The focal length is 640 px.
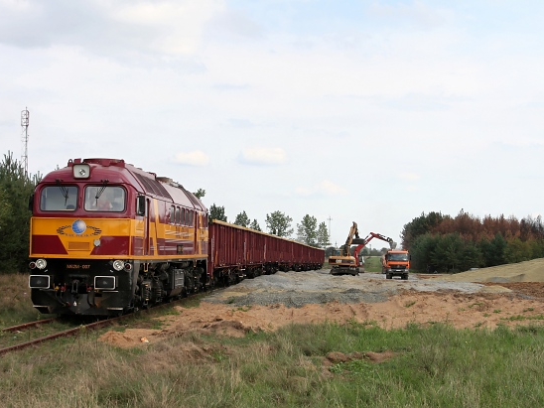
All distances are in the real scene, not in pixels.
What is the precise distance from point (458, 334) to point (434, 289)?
20.1 meters

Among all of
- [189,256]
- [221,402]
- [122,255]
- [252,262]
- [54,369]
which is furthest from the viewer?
[252,262]

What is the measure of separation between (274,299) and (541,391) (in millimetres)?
14880

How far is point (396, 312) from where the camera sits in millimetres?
20040

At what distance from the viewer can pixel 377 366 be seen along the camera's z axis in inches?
409

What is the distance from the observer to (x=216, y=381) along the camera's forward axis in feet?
27.9

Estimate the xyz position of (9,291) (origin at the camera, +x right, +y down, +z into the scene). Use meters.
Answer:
(-8.83, 2.94, 21.47)

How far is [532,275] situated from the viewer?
46.6 meters

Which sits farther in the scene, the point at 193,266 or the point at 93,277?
the point at 193,266

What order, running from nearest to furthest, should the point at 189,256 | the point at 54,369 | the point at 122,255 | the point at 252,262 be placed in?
the point at 54,369 → the point at 122,255 → the point at 189,256 → the point at 252,262

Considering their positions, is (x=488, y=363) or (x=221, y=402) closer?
(x=221, y=402)

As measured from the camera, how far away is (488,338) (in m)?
13.3

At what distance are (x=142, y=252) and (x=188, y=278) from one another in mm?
6386

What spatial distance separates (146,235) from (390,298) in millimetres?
10592

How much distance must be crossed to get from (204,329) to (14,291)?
10042 millimetres

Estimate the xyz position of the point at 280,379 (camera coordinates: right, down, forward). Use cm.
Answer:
(12, 247, 903)

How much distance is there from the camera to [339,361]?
11040 mm

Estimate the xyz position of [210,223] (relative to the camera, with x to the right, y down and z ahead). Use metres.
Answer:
(-2.62, 0.85, 27.56)

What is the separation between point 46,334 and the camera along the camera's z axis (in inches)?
572

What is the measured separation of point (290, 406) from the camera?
310 inches

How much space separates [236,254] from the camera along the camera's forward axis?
109 ft

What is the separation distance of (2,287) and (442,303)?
15.3 metres

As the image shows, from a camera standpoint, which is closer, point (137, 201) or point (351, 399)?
point (351, 399)
